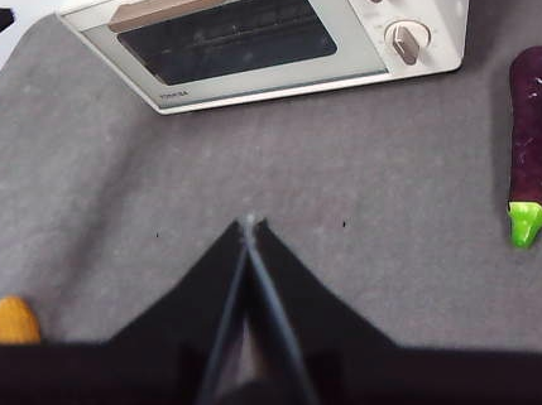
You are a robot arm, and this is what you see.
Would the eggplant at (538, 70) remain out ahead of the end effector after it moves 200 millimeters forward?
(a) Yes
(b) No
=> a
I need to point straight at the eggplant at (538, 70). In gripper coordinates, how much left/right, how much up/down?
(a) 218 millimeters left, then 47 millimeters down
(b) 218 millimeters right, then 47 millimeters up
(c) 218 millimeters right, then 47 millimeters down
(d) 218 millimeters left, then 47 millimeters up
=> c
